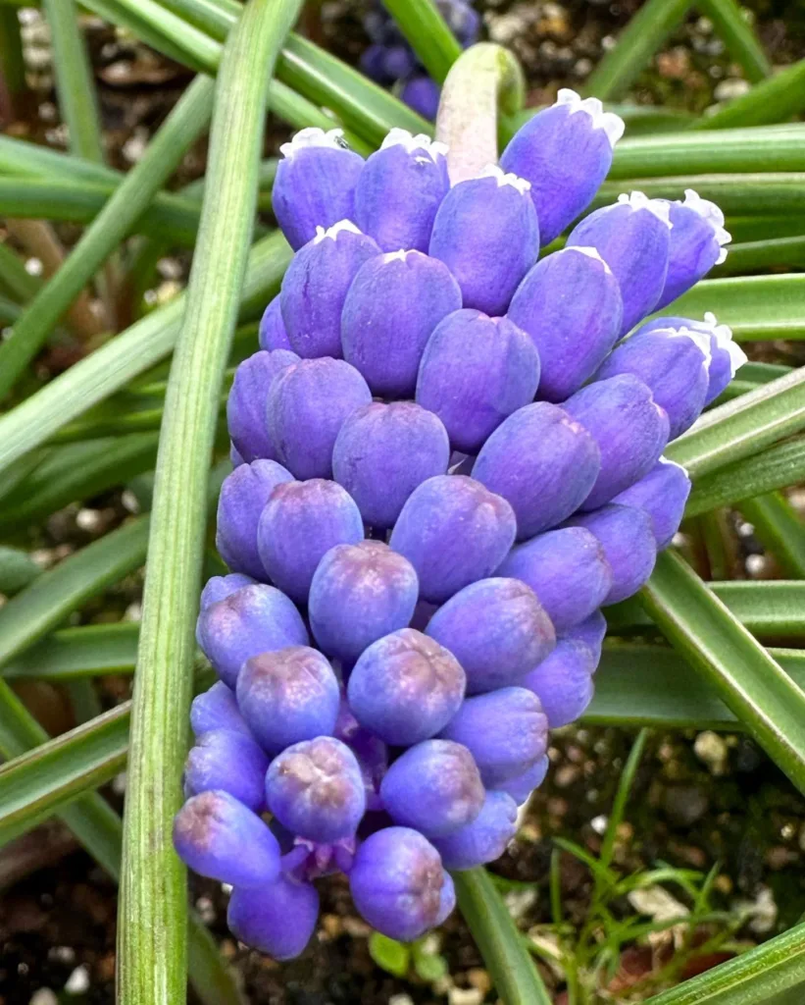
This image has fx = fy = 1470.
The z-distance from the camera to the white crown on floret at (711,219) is 64 mm.
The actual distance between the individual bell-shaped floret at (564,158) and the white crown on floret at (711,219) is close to 7 mm.
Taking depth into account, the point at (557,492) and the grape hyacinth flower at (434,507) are 5 mm apart.
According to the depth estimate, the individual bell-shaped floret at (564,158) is 64 mm from the camera.
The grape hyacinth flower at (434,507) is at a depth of 53 mm.
